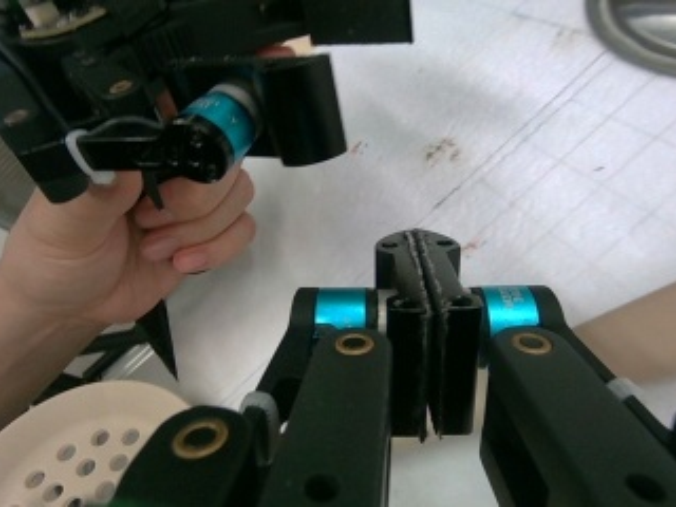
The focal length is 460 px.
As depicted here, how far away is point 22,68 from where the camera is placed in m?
0.133

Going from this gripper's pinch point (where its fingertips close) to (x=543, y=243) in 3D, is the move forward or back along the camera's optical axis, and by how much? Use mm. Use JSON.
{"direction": "forward", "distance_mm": 41}

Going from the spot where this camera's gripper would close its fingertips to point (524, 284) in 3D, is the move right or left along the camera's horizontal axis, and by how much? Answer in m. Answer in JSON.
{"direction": "right", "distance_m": 0.047}

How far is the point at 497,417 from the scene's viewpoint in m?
0.071

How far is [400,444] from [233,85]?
0.117 meters

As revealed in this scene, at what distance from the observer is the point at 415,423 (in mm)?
78

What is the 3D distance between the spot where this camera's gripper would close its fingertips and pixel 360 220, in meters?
0.104

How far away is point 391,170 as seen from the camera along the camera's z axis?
0.719ft

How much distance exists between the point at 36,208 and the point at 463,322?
0.152m

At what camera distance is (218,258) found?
20.8 centimetres

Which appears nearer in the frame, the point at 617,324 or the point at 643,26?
the point at 617,324

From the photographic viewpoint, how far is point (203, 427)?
5.7 cm

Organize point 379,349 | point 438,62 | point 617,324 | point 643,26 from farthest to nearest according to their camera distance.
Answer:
point 438,62
point 643,26
point 617,324
point 379,349

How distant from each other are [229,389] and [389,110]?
161 mm

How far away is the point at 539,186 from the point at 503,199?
0.014 meters

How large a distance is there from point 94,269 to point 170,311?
9.2 centimetres

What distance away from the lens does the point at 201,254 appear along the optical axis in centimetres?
20.2

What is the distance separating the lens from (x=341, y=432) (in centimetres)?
5.3

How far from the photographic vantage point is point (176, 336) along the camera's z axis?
0.833 feet

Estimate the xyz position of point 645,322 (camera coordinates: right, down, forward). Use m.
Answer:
(0.076, 0.017, 0.108)

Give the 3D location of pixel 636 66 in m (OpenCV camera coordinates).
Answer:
(0.113, -0.071, 0.165)

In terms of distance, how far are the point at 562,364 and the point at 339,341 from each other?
0.106 feet

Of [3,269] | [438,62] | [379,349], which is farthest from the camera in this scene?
[438,62]

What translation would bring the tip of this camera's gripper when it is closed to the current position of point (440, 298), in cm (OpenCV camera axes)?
(0.2, 0.1, -3.5)

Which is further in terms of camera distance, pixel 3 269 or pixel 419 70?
pixel 419 70

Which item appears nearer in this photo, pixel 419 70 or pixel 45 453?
pixel 45 453

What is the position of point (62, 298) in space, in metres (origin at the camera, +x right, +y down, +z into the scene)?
(-0.111, 0.018, 0.192)
